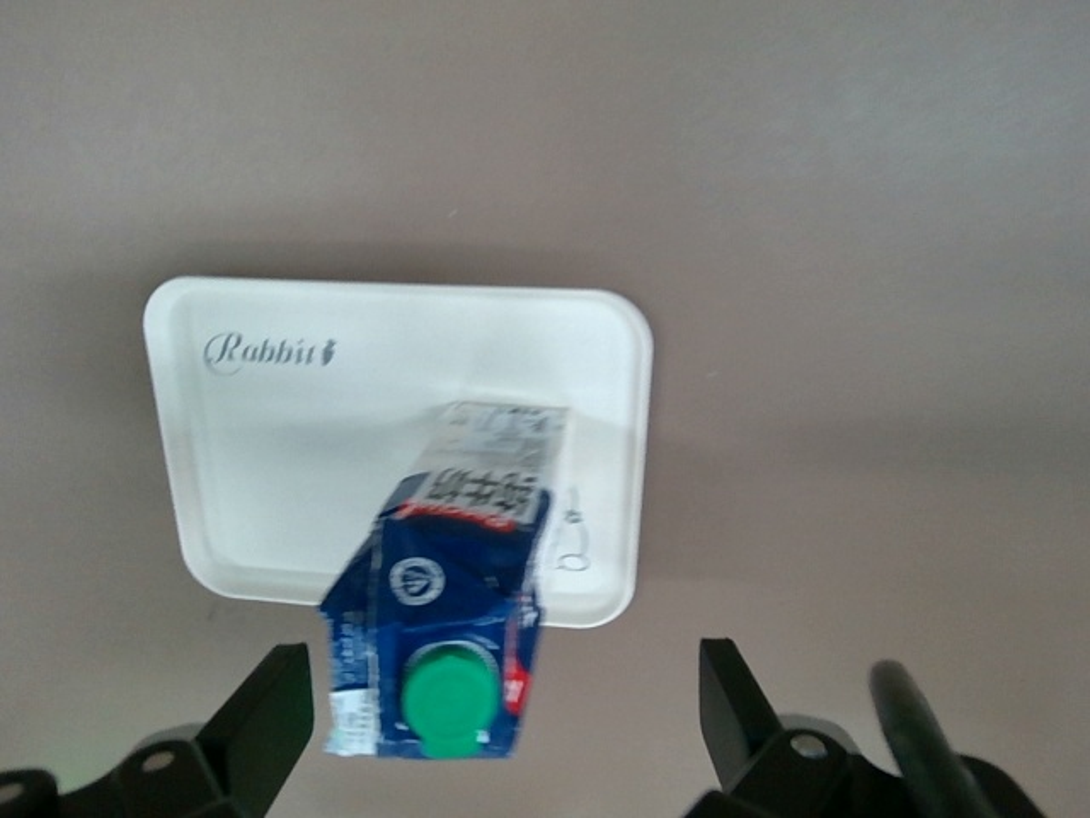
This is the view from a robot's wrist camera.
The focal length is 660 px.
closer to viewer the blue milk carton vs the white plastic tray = blue milk carton
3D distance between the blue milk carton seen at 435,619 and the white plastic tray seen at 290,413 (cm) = 24
